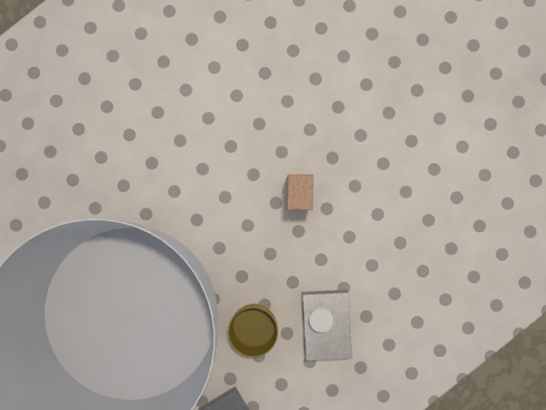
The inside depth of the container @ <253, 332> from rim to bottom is 0.038 m.
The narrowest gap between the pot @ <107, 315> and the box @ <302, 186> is 0.111 m.
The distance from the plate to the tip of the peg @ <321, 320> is 0.016 m.
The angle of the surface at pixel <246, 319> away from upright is 90°.
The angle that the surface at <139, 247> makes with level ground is 0°.
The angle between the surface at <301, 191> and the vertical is 90°.
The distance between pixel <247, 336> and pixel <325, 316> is 0.103 m.
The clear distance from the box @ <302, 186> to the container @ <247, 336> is 0.116 m.
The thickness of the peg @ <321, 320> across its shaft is 0.027 m.
